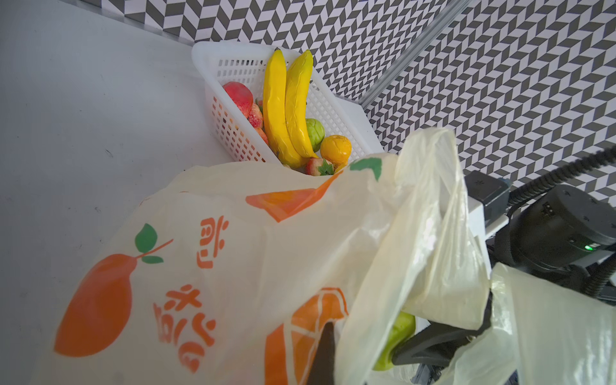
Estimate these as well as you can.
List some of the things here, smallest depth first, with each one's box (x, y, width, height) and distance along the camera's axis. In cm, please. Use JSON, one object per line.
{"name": "white plastic basket", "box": [192, 41, 177, 122], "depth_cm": 29.4}
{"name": "red apple", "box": [223, 81, 30, 37], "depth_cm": 32.4}
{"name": "yellow banana", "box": [285, 50, 33, 108], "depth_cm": 37.8}
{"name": "yellow banana", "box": [263, 49, 45, 119], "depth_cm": 37.9}
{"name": "orange fruit", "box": [320, 135, 32, 31], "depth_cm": 44.0}

